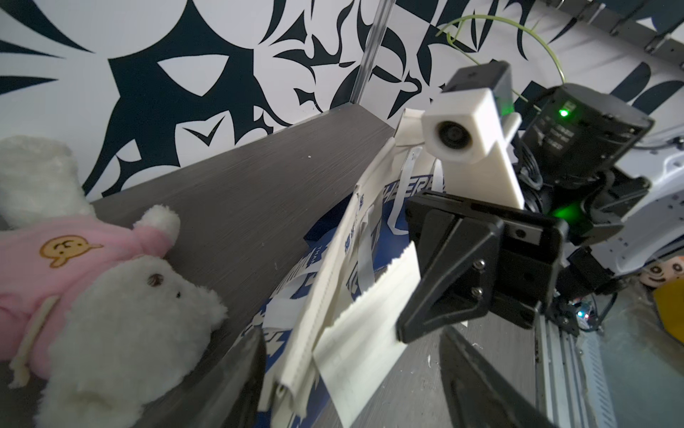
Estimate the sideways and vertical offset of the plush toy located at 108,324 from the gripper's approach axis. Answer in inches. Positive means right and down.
(-7.5, 3.0)
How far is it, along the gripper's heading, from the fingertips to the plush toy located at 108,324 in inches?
2.6
